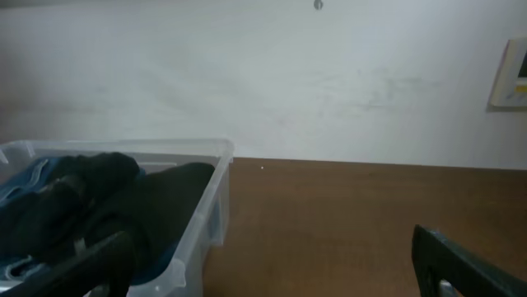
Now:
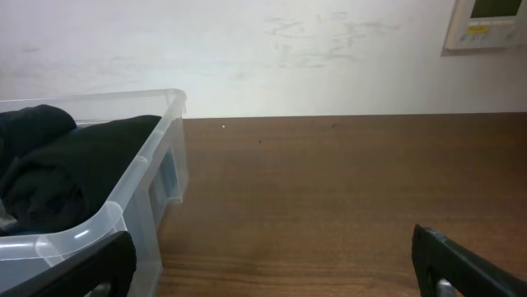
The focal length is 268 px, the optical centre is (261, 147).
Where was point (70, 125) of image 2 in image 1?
[136, 172]
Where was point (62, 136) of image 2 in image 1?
[129, 181]
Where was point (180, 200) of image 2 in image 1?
[221, 243]
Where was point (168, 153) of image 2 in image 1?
[216, 202]
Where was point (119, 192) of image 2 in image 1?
[182, 250]
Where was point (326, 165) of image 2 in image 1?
[362, 218]
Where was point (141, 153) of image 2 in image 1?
[198, 209]
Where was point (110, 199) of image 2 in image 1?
[176, 256]
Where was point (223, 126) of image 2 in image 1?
[262, 167]
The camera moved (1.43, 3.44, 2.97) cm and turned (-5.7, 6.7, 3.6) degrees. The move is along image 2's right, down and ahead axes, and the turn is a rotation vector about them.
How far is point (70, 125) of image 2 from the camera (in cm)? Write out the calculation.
Same point in image 1: (136, 172)
Lens distortion: small
Without the rotation = (136, 172) rotated by (5.7, -6.7, -3.6) degrees = (97, 155)
Disparity in y = 155 − 125 = 30 px
Pixels from centre = 155 − 147 = 8 px
Depth = (focal length × move down − pixels from centre × move ahead) ÷ disparity = (268 × 3.44 − 8 × 2.97) ÷ 30 = (921.92 − 23.76) ÷ 30 = 898.16 ÷ 30 = 29.9 cm
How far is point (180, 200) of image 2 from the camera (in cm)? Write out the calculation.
Same point in image 1: (221, 243)
Lens distortion: small
Without the rotation = (221, 243) rotated by (5.7, -6.7, -3.6) degrees = (195, 219)
Disparity in y = 219 − 200 = 19 px
Pixels from centre = 219 − 147 = 72 px
Depth = (focal length × move down − pixels from centre × move ahead) ÷ disparity = (268 × 3.44 − 72 × 2.97) ÷ 19 = (921.92 − 213.84) ÷ 19 = 708.08 ÷ 19 = 37.3 cm
